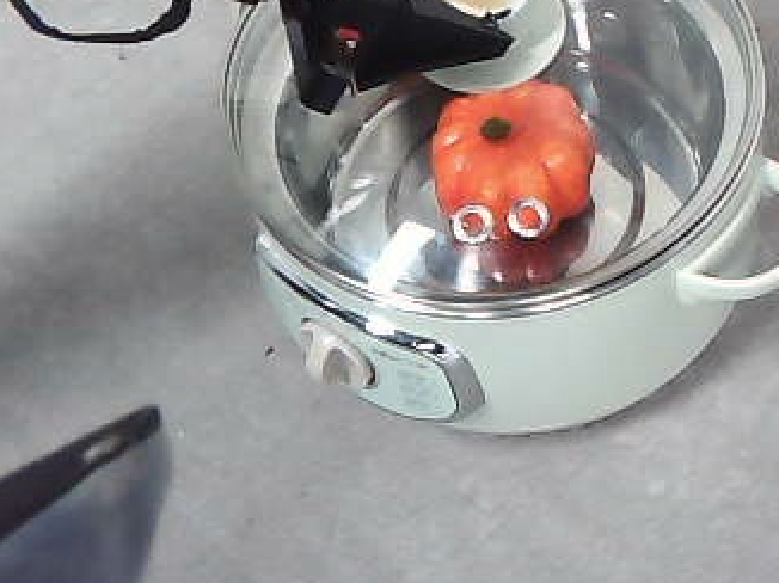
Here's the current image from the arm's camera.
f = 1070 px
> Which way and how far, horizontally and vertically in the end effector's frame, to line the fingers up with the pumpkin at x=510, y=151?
left 1.7 centimeters, then down 7.3 centimeters
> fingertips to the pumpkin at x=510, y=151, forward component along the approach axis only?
~35.8 centimeters
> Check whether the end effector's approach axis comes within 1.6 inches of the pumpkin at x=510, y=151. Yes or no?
no
